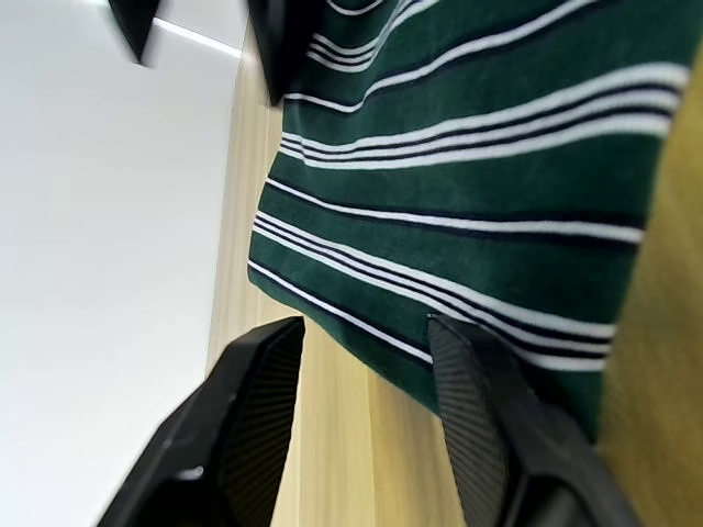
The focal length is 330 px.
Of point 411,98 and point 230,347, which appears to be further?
point 411,98

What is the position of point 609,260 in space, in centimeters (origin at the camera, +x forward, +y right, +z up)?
(7.3, 5.6, 0.6)

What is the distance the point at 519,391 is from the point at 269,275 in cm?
16.3

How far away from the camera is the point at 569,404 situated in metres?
0.08

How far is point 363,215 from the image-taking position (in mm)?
140

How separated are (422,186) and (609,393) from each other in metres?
0.08

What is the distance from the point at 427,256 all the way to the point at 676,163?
0.06 metres

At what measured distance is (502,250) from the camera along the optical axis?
88mm

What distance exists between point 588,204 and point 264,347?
8.0cm

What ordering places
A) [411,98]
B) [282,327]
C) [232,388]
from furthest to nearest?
[411,98]
[282,327]
[232,388]

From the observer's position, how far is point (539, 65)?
0.09 meters

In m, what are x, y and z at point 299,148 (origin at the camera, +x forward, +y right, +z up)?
(0.188, -0.032, 0.078)

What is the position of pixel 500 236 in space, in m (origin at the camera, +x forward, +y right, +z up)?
(0.089, 0.039, 0.013)

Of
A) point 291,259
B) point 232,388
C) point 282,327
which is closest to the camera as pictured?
point 232,388

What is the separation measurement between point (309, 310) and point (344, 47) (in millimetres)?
129

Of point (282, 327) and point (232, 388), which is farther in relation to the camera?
point (282, 327)

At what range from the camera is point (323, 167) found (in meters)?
0.17

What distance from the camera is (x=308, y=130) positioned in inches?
7.11

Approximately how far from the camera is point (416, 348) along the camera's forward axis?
107 millimetres

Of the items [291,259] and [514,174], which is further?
[291,259]

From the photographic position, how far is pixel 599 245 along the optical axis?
2.90 inches

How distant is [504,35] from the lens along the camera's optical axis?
0.303 feet
